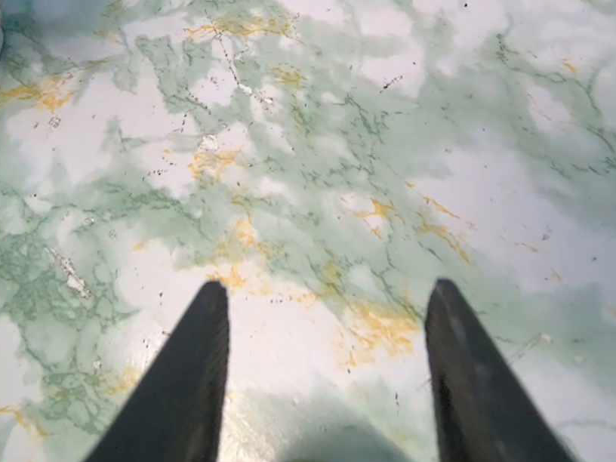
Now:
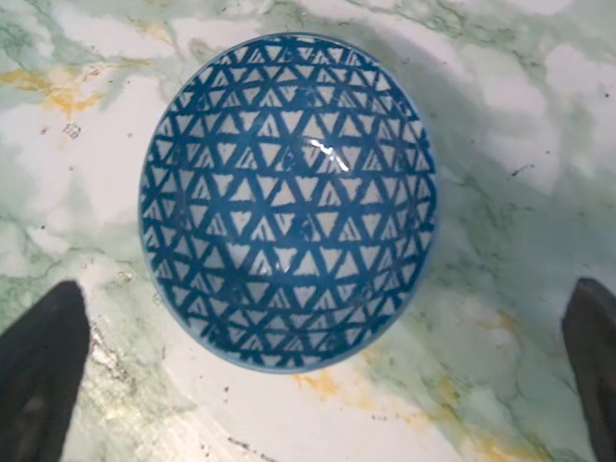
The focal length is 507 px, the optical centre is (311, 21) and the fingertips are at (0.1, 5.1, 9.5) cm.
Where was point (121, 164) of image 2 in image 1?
[88, 139]
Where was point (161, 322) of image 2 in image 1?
[114, 251]
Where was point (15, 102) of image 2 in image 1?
[17, 109]
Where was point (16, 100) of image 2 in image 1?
[18, 107]
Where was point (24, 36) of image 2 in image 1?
[23, 61]
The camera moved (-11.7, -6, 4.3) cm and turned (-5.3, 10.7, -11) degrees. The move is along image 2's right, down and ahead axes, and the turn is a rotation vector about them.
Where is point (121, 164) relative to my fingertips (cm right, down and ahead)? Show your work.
Match in image 1: (88, 139)
Lens distortion: small
Without the rotation = (88, 139) rotated by (5.3, -10.7, 11) degrees = (-49, 43)
Disparity in x = -49 - 121 = -170 px
Pixels from centre = -49 - 311 = -360 px
Depth = (focal length * move right - pixels from centre * move ahead) / disparity = (507 * (-11.7) - (-360) * 4.3) / (-170) = (-5931.9 - (-1548)) / (-170) = -4383.9 / (-170) = 25.8 cm
Right of the camera: about -9.7 cm
Down from the camera: about 6.9 cm
From the fingertips = (right, down, depth) - fingertips = (-9.7, 6.9, 25.8) - (0.1, 5.1, 9.5) = (-9.8, 1.8, 16.3) cm
Between the fingers? no
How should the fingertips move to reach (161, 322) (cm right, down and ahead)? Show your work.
Match in image 1: (114, 251)
Lens distortion: small
Without the rotation = (114, 251) rotated by (5.3, -10.7, 11) degrees = (-35, 164)
Disparity in x = -35 - 161 = -196 px
Pixels from centre = -35 - 311 = -346 px
Depth = (focal length * move right - pixels from centre * move ahead) / disparity = (507 * (-11.7) - (-346) * 4.3) / (-196) = (-5931.9 - (-1487.8)) / (-196) = -4444.1 / (-196) = 22.7 cm
Right of the camera: about -6.8 cm
Down from the camera: about 12.7 cm
From the fingertips = (right, down, depth) - fingertips = (-6.8, 12.7, 22.7) - (0.1, 5.1, 9.5) = (-6.9, 7.6, 13.2) cm
Between the fingers? no
